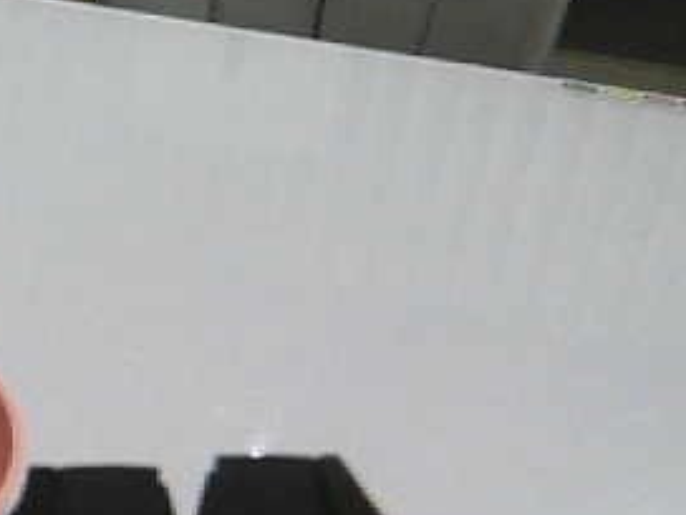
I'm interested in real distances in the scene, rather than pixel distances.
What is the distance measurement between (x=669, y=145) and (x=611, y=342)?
0.29m

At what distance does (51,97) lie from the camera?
28.27 inches

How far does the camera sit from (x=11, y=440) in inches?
13.13

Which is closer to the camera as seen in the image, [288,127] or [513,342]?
[513,342]

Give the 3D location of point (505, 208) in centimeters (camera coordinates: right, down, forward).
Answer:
(8.6, -2.7, 68.9)

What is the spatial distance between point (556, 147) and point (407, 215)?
0.17 m

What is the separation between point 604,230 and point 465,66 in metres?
0.26

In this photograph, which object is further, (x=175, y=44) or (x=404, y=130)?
(x=175, y=44)

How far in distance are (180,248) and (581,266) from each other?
202mm

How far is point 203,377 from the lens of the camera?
0.48m

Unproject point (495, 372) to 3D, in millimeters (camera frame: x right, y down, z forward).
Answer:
(62, 47, 530)

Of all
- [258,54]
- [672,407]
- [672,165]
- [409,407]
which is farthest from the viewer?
[258,54]

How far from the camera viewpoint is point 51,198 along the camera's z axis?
598 millimetres

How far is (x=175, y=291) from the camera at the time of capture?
0.54 metres

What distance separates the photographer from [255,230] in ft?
1.99

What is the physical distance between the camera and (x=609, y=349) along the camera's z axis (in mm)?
568

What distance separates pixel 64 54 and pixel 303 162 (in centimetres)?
20.0

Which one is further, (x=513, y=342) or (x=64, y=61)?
(x=64, y=61)

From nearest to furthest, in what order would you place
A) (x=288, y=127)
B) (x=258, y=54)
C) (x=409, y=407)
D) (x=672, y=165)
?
(x=409, y=407) < (x=288, y=127) < (x=672, y=165) < (x=258, y=54)

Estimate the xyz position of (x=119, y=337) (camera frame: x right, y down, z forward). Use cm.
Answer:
(-8.9, 3.2, 49.5)

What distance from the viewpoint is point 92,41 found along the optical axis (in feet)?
2.69

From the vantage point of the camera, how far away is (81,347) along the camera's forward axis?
0.48 meters

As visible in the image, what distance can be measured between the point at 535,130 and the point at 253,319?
338 millimetres
